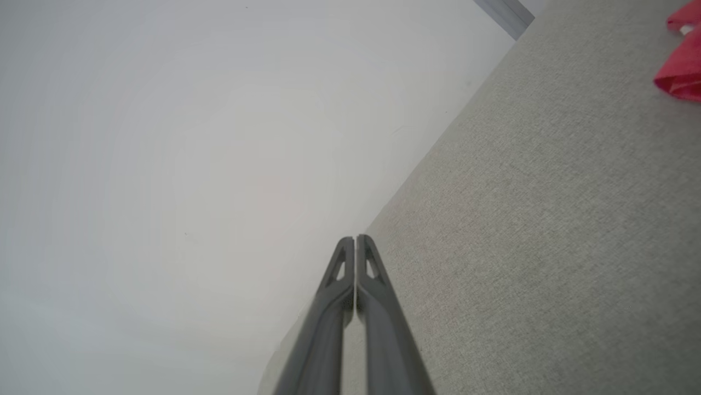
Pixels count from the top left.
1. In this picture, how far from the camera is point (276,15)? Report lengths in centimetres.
49.0 centimetres
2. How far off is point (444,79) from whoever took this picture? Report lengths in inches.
21.8 inches
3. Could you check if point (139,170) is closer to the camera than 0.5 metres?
No
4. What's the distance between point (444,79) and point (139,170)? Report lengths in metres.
0.697 metres
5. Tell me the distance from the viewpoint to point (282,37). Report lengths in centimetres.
50.8 centimetres
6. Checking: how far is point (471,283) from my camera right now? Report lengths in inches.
8.4 inches
